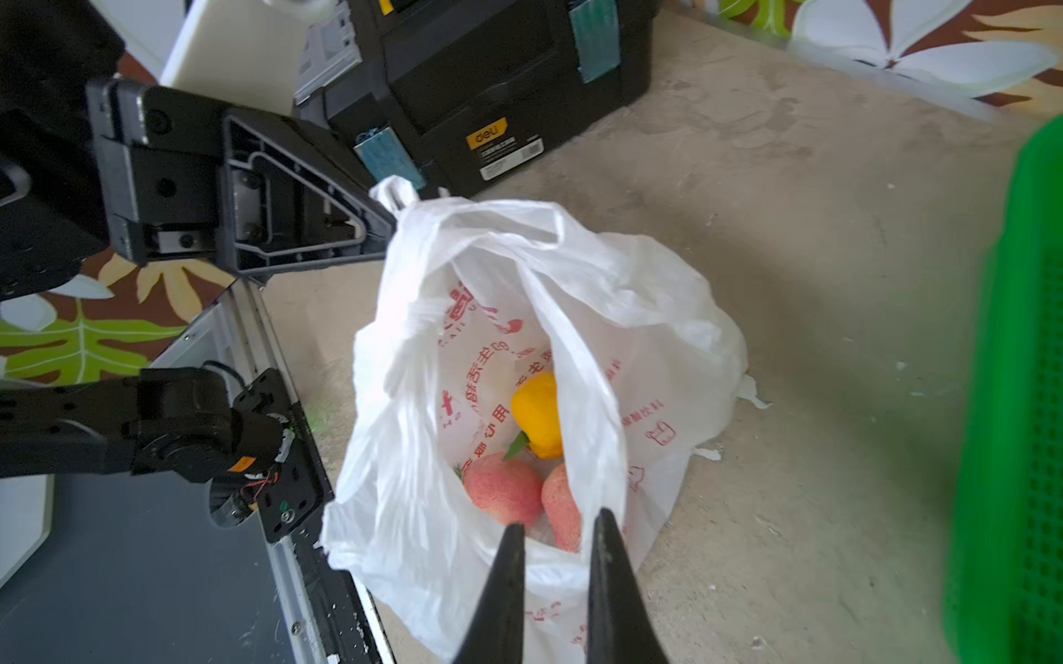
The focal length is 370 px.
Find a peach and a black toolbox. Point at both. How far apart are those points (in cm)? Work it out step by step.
Peach: at (504, 485), depth ≈ 29.6 cm
Black toolbox: at (478, 81), depth ≈ 38.8 cm
Offset in the image plane ≈ 35.8 cm
Depth offset = 38.8 - 29.6 = 9.2 cm
Total distance = √(offset in the image plane² + depth offset²) = √(35.8² + 9.2²) = 37.0 cm
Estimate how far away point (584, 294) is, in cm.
15.4
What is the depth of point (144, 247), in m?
0.151
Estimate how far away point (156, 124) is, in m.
0.136
